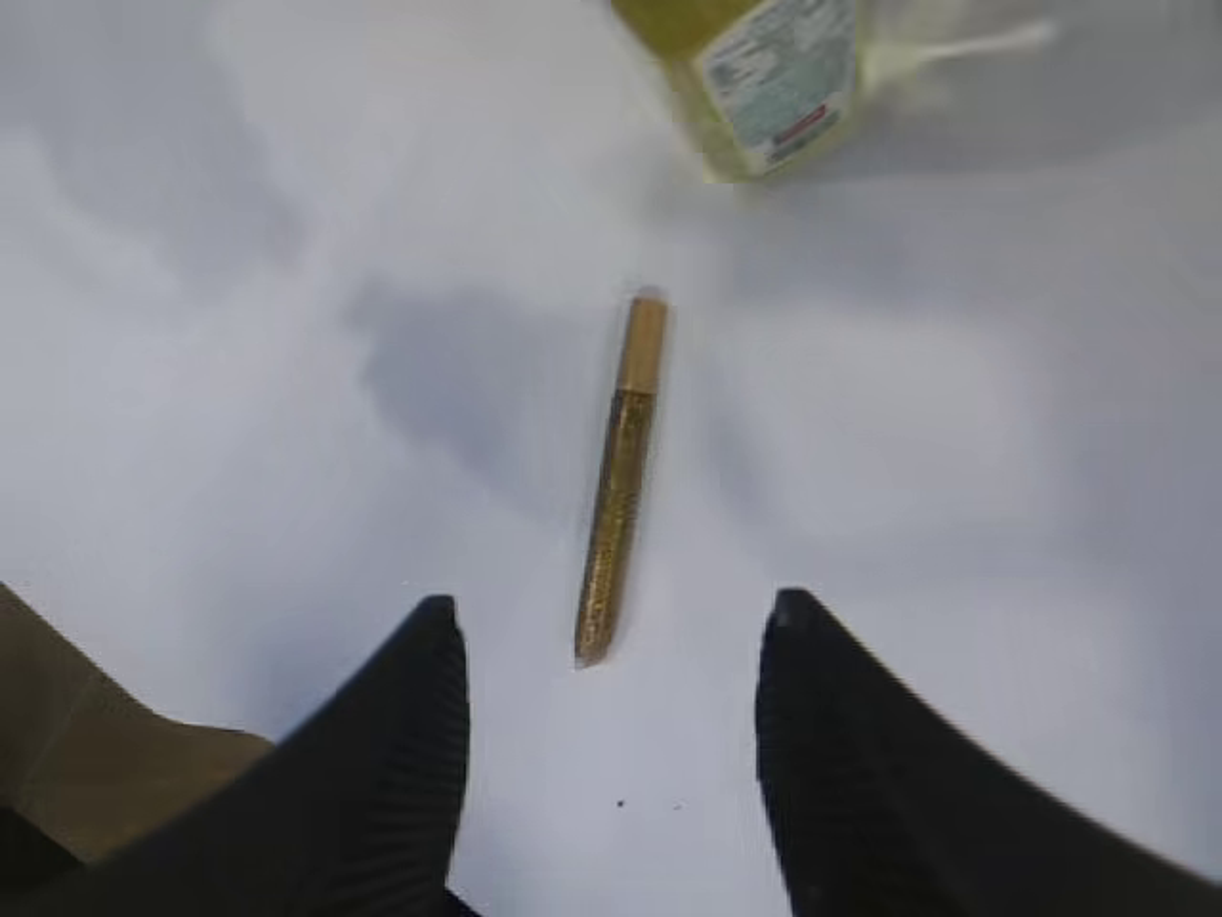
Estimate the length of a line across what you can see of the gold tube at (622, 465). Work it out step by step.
Real size ≈ 12.7 cm
Edge pixels: (592, 663), (649, 299)
Size in pixels = √((649 − 592)² + (663 − 299)²) = 368 px
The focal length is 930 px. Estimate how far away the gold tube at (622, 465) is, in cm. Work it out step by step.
Distance = focal length × real size / size in pixels = 930 × 12.7 / 368 = 32.1 cm
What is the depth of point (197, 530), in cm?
38.0
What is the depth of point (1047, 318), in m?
0.30
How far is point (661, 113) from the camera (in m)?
0.33
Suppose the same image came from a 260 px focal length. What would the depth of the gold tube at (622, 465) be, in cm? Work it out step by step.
Distance = focal length × real size / size in pixels = 260 × 12.7 / 368 = 9.0 cm
